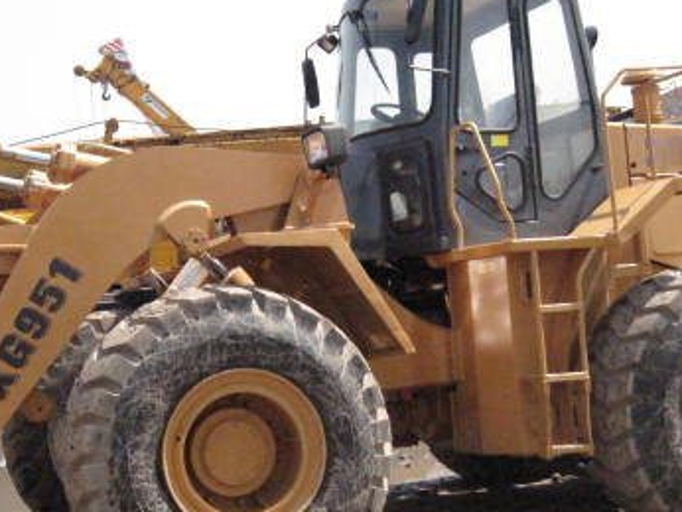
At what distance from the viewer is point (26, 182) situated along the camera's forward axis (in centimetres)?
500

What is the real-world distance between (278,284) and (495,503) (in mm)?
2044

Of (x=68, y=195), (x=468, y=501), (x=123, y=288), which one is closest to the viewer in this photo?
(x=68, y=195)

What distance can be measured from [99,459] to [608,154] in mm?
3287

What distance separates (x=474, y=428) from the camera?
229 inches

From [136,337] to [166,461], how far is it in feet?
1.70

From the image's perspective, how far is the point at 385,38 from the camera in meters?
6.21

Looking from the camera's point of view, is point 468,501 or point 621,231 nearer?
point 621,231

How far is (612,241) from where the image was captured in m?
5.77

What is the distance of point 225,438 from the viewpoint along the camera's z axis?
4757mm

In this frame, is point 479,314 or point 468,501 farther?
point 468,501

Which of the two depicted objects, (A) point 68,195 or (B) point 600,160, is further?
(B) point 600,160

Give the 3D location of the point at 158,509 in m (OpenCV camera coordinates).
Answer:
(-0.72, 1.01, 4.44)

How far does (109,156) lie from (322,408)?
5.56 feet

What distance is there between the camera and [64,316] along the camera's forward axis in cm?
466

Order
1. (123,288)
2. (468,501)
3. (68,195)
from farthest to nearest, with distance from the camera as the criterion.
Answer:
(468,501) > (123,288) > (68,195)

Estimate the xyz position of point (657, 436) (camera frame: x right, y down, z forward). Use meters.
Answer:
(1.51, 0.87, 5.53)

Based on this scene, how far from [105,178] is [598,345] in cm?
262

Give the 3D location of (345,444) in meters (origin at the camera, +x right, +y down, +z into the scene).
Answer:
(0.02, 0.80, 4.79)

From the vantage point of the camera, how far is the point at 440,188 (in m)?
5.82

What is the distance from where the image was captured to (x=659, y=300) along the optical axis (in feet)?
18.8

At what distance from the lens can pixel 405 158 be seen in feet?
19.7

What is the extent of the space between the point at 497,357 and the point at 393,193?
1057 millimetres
